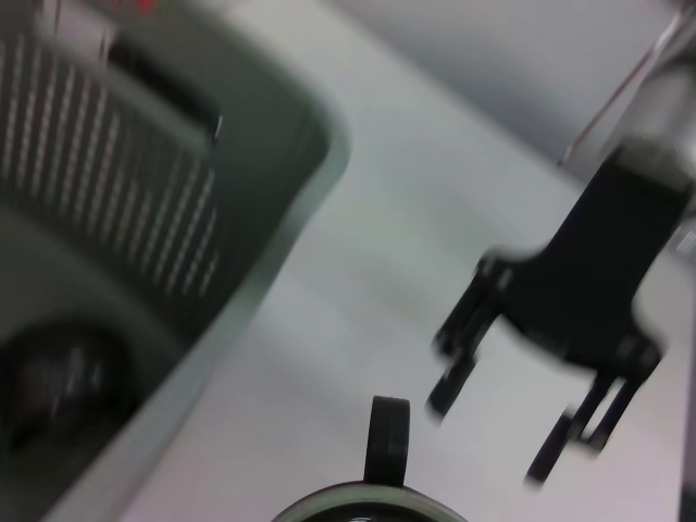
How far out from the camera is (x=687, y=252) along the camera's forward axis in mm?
752

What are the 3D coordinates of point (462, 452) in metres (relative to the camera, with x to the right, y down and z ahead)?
(0.082, 0.126, 0.447)

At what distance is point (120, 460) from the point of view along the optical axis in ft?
0.64

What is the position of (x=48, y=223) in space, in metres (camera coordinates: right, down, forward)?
(-0.182, -0.026, 0.417)

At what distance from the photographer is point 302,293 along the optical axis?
474 mm

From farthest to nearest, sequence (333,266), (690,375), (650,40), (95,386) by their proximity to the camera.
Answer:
1. (650,40)
2. (690,375)
3. (333,266)
4. (95,386)

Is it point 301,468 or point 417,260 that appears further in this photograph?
point 417,260

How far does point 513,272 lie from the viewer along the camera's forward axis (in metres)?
0.31

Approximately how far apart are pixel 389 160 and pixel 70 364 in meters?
0.38

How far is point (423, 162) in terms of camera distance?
0.65 meters

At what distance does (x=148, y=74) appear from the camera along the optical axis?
35.7cm

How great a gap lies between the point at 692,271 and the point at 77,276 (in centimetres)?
63.3

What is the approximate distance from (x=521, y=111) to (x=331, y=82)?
0.836 feet

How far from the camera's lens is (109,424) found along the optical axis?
0.34m

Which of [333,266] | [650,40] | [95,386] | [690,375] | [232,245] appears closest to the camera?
[95,386]

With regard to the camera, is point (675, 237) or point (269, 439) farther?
point (675, 237)

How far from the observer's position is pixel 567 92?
29.76 inches

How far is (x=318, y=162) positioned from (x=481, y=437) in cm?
25.9

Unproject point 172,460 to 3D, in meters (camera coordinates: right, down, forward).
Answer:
(-0.091, 0.106, 0.362)

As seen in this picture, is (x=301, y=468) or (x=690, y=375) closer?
(x=301, y=468)

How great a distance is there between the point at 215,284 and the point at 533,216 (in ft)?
1.28

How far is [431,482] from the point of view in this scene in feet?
1.39

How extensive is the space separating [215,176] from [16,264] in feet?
0.47
